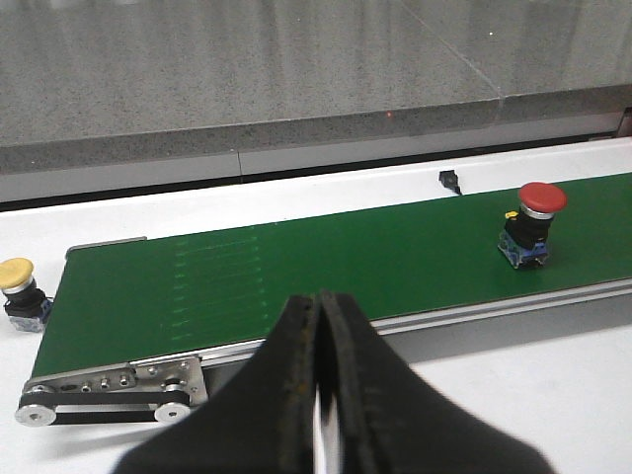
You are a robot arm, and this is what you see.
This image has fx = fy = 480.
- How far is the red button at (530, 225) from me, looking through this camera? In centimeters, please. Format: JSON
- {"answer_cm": 42.0}
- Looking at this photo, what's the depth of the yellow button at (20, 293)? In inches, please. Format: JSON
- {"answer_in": 18.2}
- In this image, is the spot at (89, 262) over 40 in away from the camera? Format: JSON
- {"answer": false}
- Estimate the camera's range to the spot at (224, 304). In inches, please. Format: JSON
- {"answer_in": 16.8}
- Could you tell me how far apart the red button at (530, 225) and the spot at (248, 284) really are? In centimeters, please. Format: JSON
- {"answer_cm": 25.4}
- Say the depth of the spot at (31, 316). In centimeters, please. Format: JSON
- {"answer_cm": 48.1}
